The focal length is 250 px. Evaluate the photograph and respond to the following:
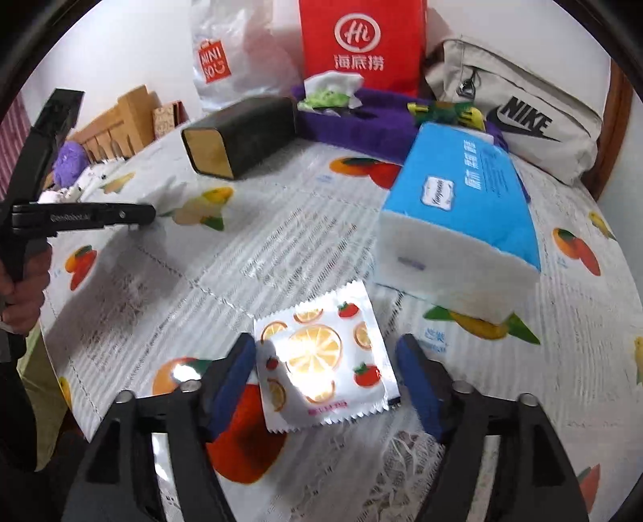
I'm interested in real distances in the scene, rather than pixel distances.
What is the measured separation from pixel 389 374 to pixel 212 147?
24.5 centimetres

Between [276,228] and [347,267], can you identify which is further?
[276,228]

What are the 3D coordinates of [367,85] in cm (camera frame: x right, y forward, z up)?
(7.8, 36.5, 35.3)

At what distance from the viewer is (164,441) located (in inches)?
3.44

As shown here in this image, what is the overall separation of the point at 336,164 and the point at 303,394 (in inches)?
8.47

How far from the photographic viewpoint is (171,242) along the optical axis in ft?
0.583

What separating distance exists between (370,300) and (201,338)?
101mm

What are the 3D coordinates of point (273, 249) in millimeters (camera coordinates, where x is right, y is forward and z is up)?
(-37, 168, 16)

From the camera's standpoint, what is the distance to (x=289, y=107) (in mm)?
241

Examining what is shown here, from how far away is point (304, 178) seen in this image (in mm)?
224

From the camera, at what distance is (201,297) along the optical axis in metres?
0.144

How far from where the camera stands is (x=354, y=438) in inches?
3.74

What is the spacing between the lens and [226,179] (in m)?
0.235

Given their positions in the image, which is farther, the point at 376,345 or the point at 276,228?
the point at 276,228

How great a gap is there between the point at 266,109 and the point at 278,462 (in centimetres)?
29.5

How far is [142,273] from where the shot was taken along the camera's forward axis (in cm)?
15.8

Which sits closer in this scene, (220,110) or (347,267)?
(347,267)
